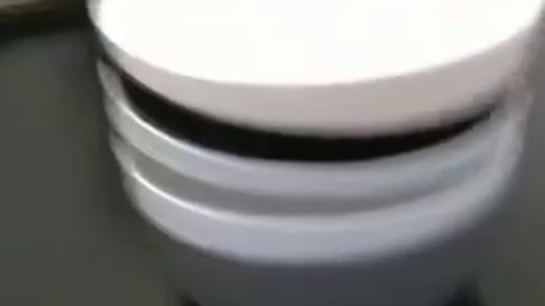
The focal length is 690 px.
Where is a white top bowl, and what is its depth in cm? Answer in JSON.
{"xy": [339, 20], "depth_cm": 21.7}
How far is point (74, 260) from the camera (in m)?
0.35
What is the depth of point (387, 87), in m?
0.18
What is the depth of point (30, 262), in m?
0.35
